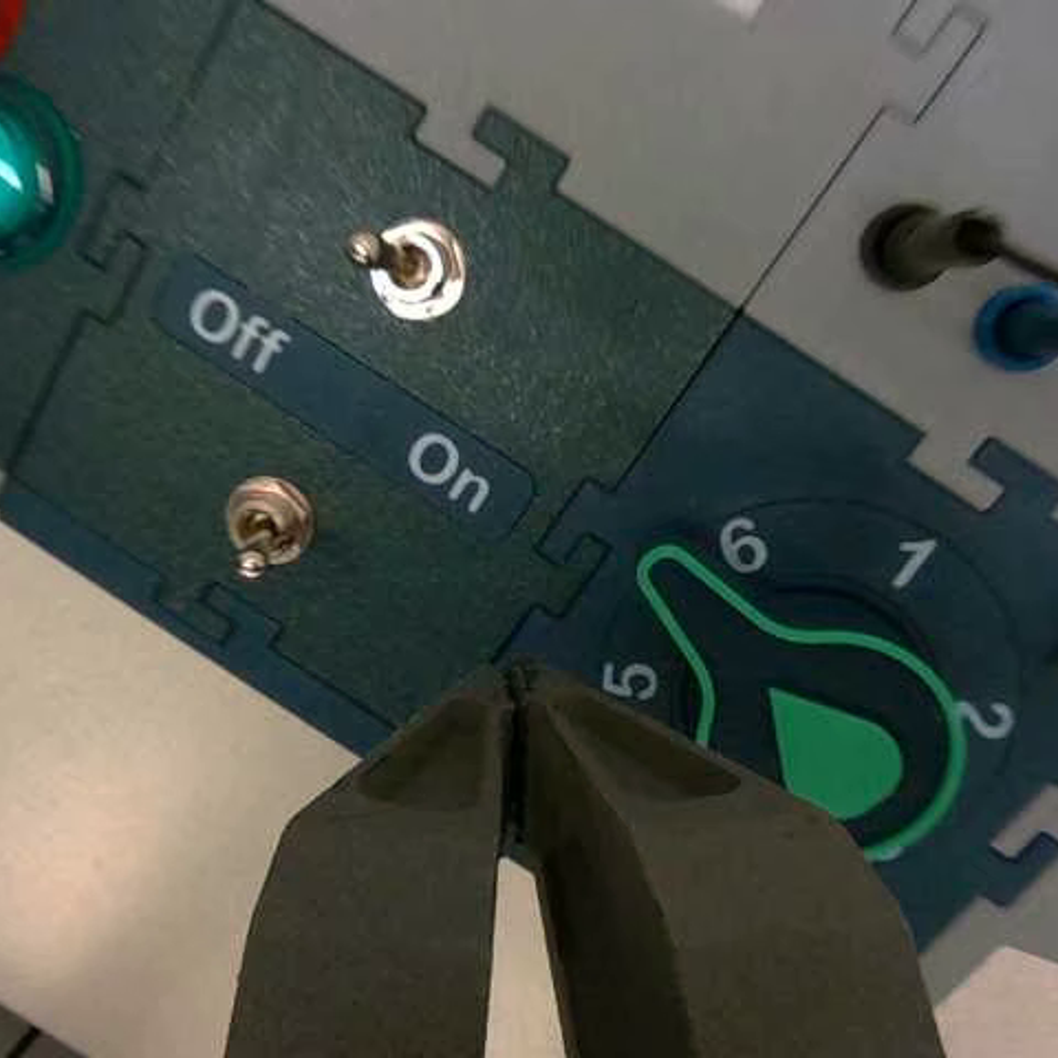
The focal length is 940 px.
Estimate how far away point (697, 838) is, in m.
0.081
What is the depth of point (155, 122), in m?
0.164
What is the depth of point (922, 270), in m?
0.143
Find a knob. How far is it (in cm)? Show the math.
Pixel: (814, 706)
Opposite edges: (635, 571), (960, 786)
Apparent size = √((960 - 635)² + (786 - 571)²) = 390 px
True size ≈ 6.1 cm
Depth = focal length · true size / apparent size = 940 · 6.1 / 390 = 14.7 cm
